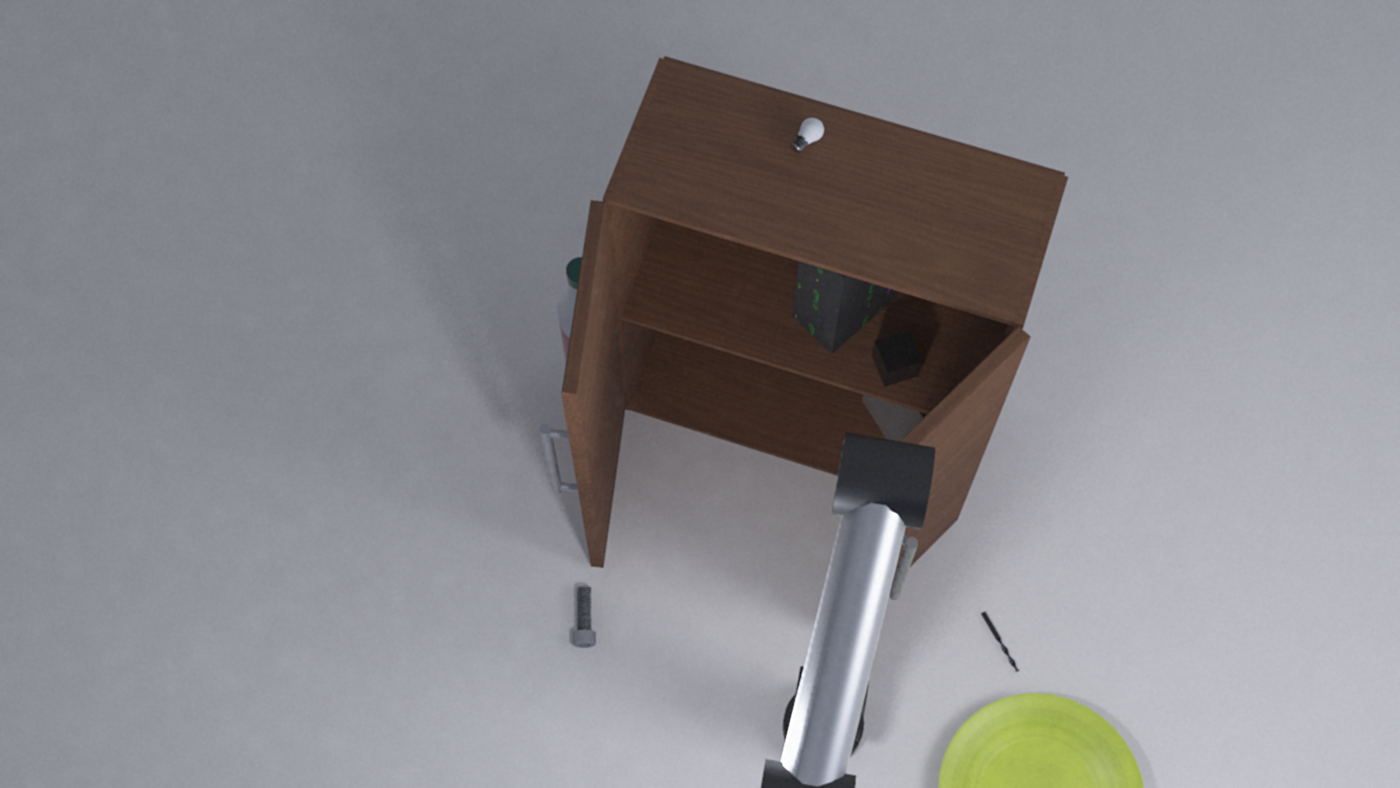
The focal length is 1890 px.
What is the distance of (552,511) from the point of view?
82.11 inches

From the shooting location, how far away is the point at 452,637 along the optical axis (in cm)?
203.1

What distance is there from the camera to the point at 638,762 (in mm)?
1980

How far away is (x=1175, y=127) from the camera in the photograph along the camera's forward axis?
2273 mm

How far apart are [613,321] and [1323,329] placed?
0.856 metres

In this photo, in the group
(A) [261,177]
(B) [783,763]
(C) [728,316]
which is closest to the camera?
(B) [783,763]

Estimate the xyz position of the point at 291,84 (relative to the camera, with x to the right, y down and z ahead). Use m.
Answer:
(-0.494, -0.375, 2.293)

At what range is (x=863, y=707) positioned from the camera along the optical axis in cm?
185.4

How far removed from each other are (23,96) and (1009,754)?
139.1 centimetres

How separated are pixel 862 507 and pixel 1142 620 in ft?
2.382

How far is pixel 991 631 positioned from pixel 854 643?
653mm

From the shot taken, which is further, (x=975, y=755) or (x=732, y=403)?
(x=732, y=403)

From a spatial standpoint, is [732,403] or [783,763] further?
[732,403]

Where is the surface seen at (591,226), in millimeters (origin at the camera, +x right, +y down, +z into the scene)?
(-95, -147, 1663)

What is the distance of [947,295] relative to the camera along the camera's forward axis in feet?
5.375

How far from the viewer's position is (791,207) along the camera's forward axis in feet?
5.481

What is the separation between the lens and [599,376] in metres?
1.780

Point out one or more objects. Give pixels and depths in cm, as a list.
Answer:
- cube (896,358): 184.3 cm
